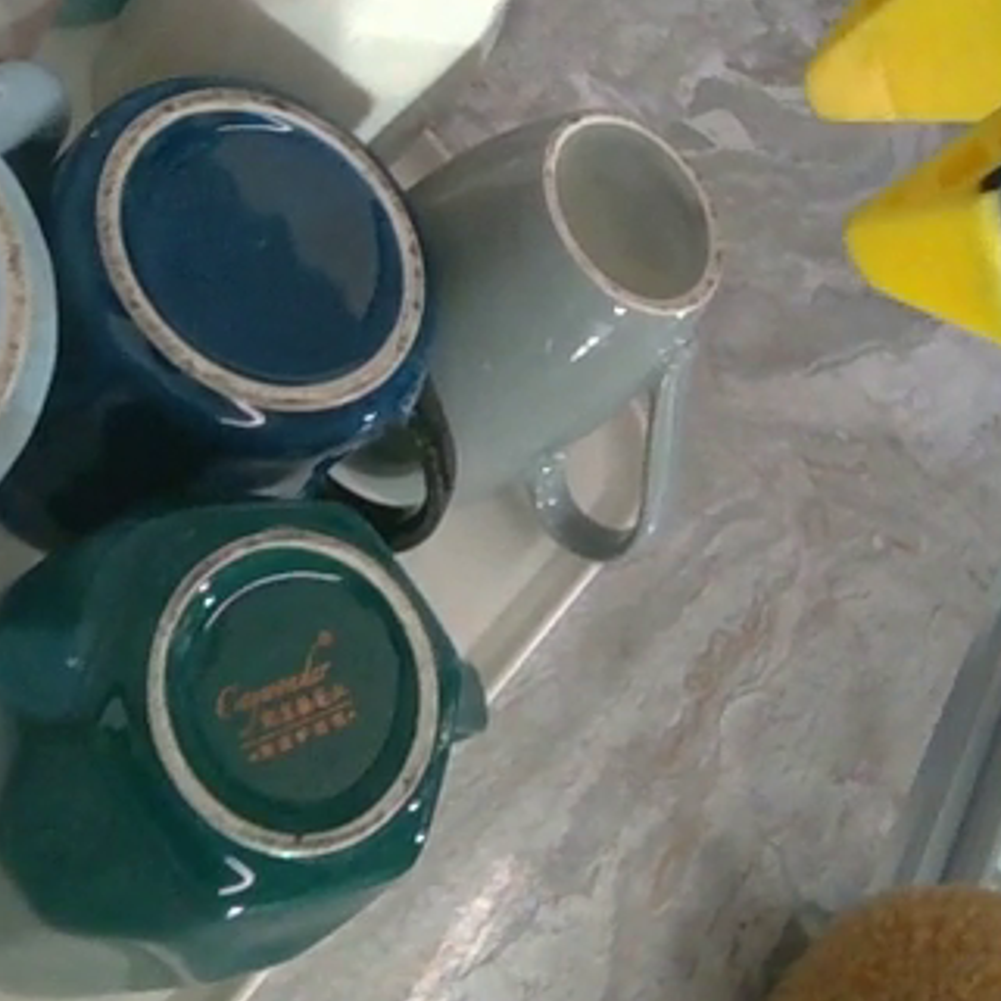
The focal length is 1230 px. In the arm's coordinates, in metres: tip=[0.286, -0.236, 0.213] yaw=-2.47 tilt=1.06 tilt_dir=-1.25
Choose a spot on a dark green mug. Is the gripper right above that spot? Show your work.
Dark green mug: pixel (226, 728)
Going straight down, the gripper lands at: (101, 898)
Gap right in the picture ~ 0.010 m
Gap up in the picture ~ 0.020 m
Picture right, in the arm's axes = (cos(yaw), sin(yaw)) = (cos(-2.47), sin(-2.47)) = (-0.783, -0.622)
Picture up, in the arm's axes = (-sin(yaw), cos(yaw)) = (0.622, -0.783)
Move = gap right * picture right + gap up * picture up = 0.010 * (-0.783, -0.622) + 0.020 * (0.622, -0.783) = (0.005, -0.022) m
New position = tip + move = (0.286, -0.236) + (0.005, -0.022) = (0.291, -0.258) m
Distance to move = sqrt(0.005**2 + (-0.022)**2) = 0.023 m
Lined up (within 0.02 m)? 0.023 >= 0.02, so no
